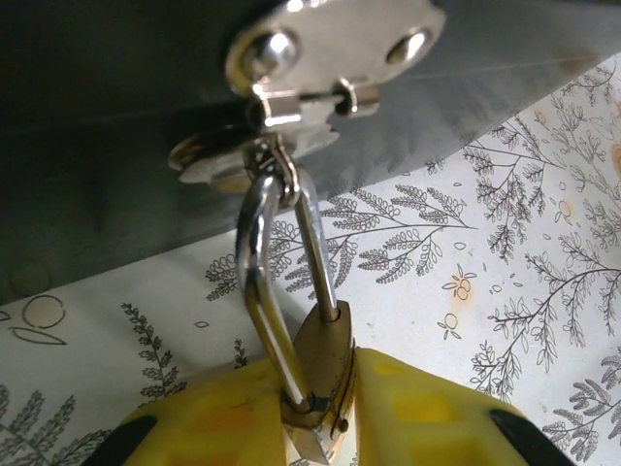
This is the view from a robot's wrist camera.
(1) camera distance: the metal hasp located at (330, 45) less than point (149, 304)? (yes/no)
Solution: yes
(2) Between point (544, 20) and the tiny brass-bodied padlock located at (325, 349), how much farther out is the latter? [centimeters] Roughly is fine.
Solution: 3
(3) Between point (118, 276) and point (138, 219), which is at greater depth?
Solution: point (118, 276)
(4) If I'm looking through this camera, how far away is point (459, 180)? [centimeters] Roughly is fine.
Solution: 16
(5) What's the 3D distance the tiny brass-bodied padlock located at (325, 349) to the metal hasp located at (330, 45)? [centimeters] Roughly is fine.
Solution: 7
